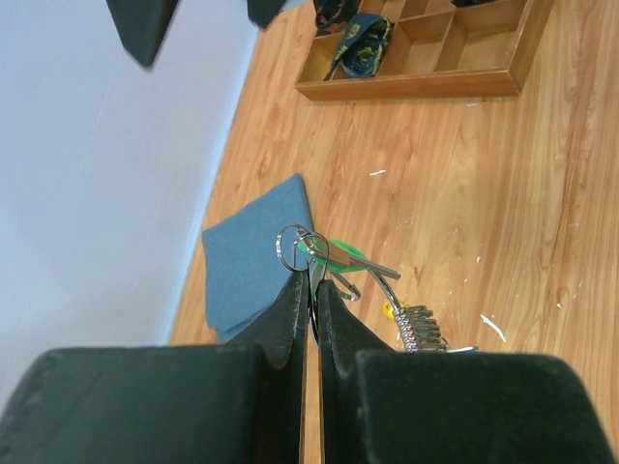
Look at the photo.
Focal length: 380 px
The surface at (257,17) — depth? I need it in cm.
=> roughly 21.1 cm
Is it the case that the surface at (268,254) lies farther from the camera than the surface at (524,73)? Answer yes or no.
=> yes
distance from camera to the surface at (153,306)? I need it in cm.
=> roughly 76.1 cm
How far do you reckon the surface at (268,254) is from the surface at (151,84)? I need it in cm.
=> roughly 41.7 cm
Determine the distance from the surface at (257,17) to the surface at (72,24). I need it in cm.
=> roughly 59.9 cm
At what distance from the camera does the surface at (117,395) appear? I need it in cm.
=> roughly 3.1 cm
